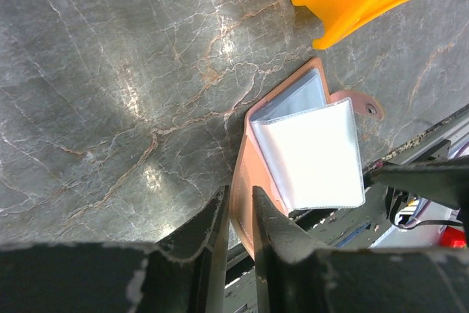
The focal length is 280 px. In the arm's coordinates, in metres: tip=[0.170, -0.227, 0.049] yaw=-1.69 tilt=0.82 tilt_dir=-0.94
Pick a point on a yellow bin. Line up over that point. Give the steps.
Yellow bin: at (344, 14)
Spot straight below the gripper: (199, 167)
Gap right in the picture ≈ 0.063 m
Gap up in the picture ≈ 0.088 m
Picture right, in the arm's axes = (cos(yaw), sin(yaw)) = (cos(-1.69), sin(-1.69)) = (-0.119, -0.993)
Picture up, in the arm's axes = (-sin(yaw), cos(yaw)) = (0.993, -0.119)
Move = gap right * picture right + gap up * picture up = 0.063 * (-0.119, -0.993) + 0.088 * (0.993, -0.119) = (0.080, -0.073) m
New position = tip + move = (0.170, -0.227) + (0.080, -0.073) = (0.250, -0.300) m
Distance to move = sqrt(0.080^2 + (-0.073)^2) = 0.108 m
Lined up already (within 0.02 m)? 0.108 >= 0.02, so no
